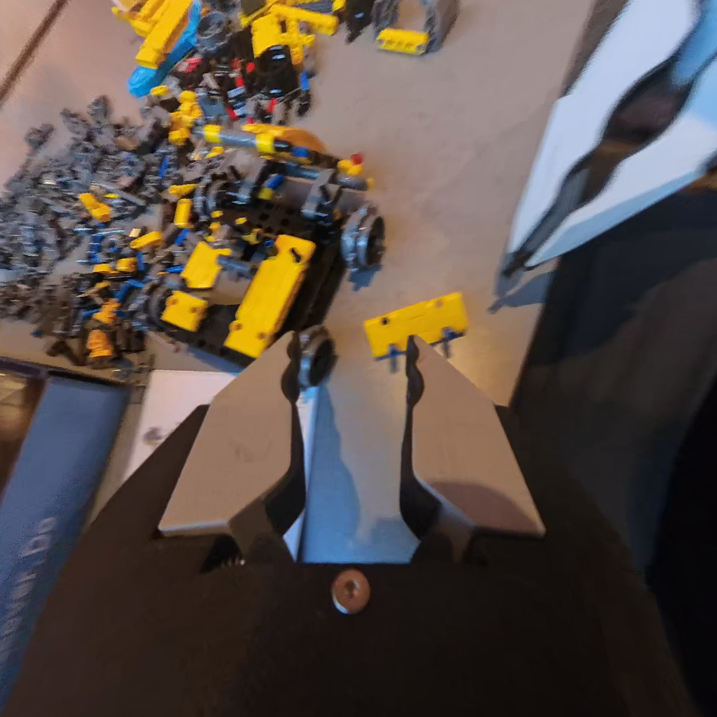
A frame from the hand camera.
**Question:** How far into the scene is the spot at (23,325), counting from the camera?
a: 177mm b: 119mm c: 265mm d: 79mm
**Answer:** c

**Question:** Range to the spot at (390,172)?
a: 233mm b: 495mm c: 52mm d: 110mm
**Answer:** a

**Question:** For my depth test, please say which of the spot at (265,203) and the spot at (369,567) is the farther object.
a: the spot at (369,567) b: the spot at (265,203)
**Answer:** b

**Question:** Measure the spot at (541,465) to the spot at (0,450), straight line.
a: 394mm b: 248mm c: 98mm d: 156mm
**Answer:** b

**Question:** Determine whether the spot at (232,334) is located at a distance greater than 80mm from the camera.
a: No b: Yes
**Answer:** b

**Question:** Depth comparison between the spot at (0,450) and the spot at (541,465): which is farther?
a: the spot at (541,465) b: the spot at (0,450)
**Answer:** b

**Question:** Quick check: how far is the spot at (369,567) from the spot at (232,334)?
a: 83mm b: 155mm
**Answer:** b

